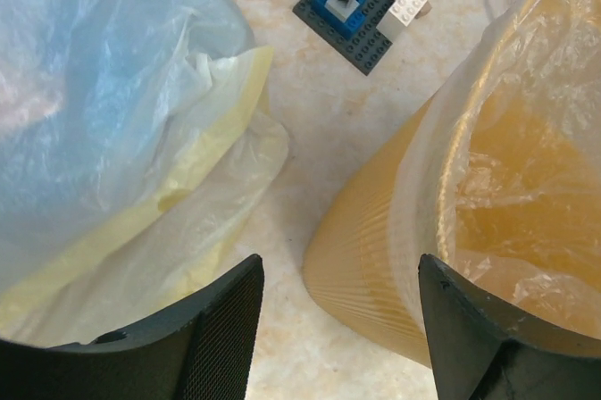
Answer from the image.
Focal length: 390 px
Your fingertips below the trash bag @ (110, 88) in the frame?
Yes.
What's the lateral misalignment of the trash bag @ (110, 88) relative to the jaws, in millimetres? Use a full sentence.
In the left-right direction, the trash bag @ (110, 88) is displaced from the claw by 151 millimetres to the left.
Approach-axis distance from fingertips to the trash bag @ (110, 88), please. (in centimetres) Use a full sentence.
For the fingertips to be even with the trash bag @ (110, 88), the arm must advance 14.2 centimetres.
